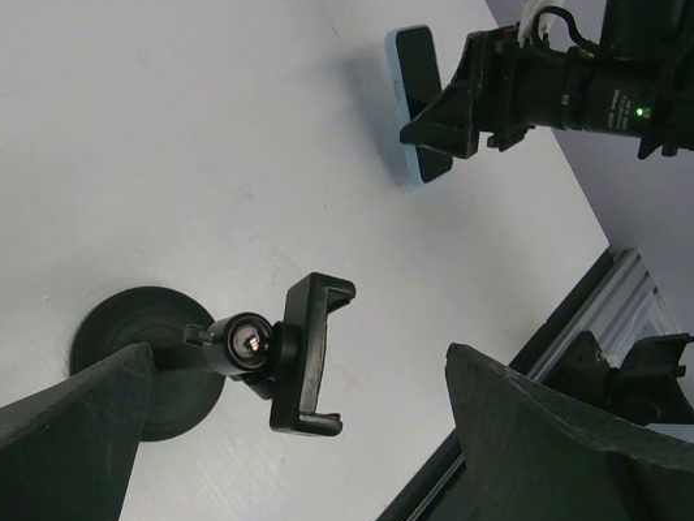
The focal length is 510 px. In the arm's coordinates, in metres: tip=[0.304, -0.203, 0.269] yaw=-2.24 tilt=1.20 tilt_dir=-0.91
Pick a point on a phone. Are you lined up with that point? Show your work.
Phone: at (409, 46)
Going straight down, the gripper lands at: (115, 396)
Error right in the image: about 0.221 m
Error up in the image: about 0.328 m
Image right, in the arm's axes = (cos(yaw), sin(yaw)) = (cos(-2.24), sin(-2.24)) = (-0.620, -0.784)
Image up, in the arm's axes = (-sin(yaw), cos(yaw)) = (0.784, -0.620)
Move = error right * image right + error up * image up = 0.221 * (-0.620, -0.784) + 0.328 * (0.784, -0.620) = (0.120, -0.377) m
Goal = tip + move = (0.304, -0.203) + (0.120, -0.377) = (0.424, -0.580) m
Length of the move = sqrt(0.120^2 + (-0.377)^2) = 0.396 m
Lined up (within 0.02 m)? 0.396 >= 0.02, so no
